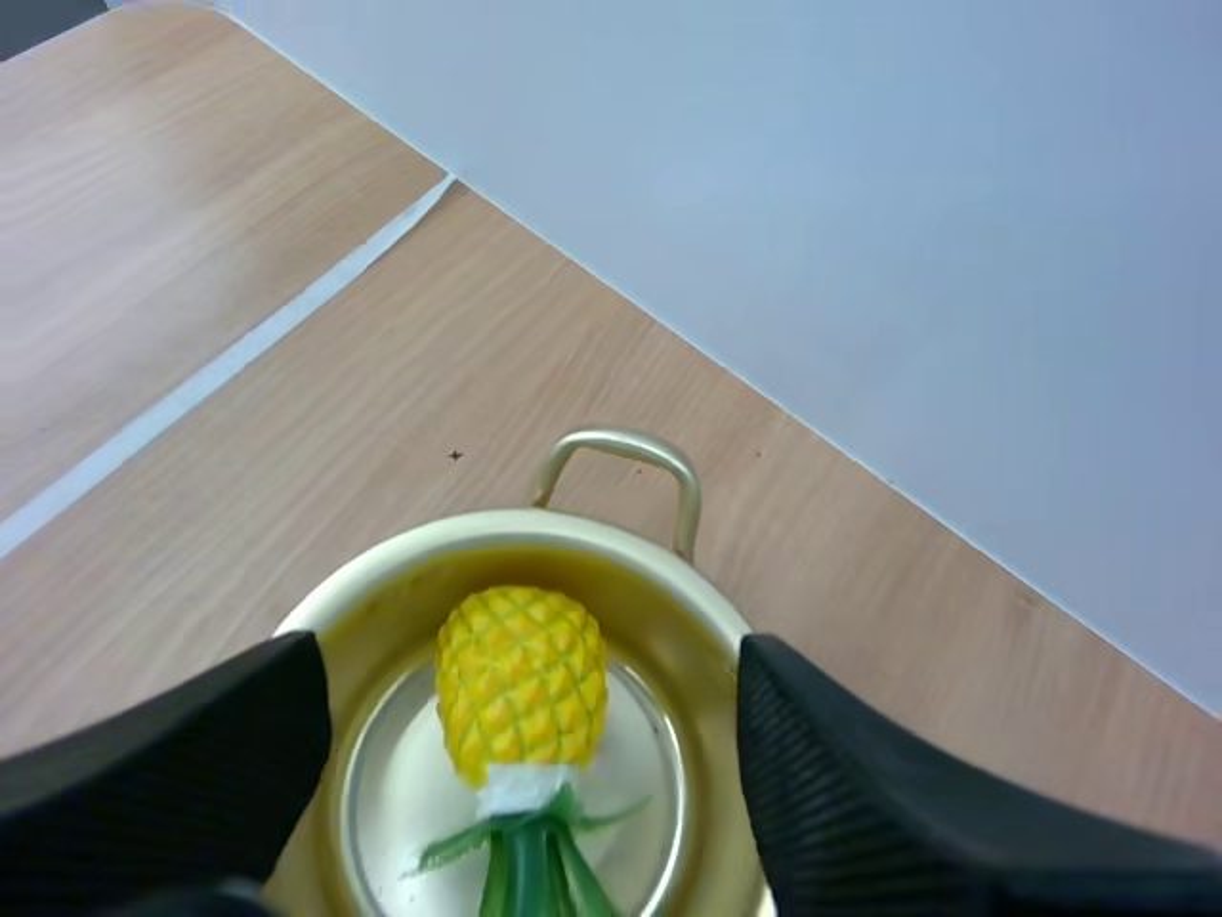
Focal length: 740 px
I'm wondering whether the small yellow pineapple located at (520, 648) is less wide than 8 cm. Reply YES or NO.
YES
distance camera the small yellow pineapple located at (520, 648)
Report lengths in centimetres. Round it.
around 23 cm
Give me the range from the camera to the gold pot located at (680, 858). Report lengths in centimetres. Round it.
around 26 cm
